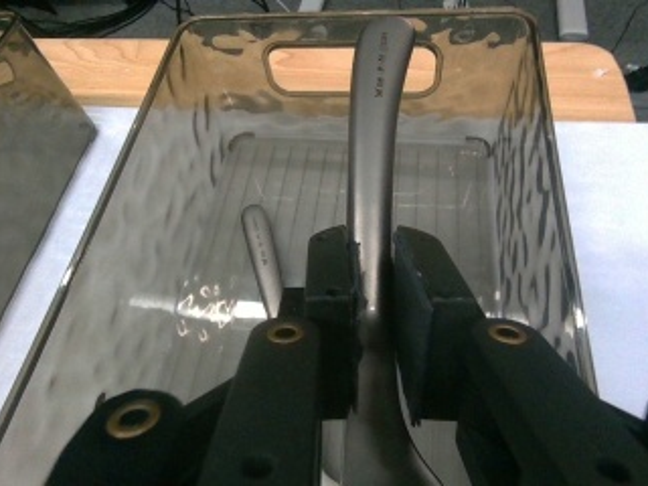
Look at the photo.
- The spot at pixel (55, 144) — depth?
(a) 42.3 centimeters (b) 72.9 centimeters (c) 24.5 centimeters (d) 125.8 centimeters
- c
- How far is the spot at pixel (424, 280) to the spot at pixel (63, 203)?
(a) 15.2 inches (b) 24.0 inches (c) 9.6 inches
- c
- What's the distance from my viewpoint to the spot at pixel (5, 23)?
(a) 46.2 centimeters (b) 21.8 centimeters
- b
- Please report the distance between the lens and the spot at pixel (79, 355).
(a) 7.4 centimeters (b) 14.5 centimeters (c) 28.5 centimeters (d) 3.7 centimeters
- b
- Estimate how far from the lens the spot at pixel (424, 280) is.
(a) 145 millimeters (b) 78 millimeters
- b
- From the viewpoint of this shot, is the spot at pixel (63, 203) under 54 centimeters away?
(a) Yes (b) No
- a
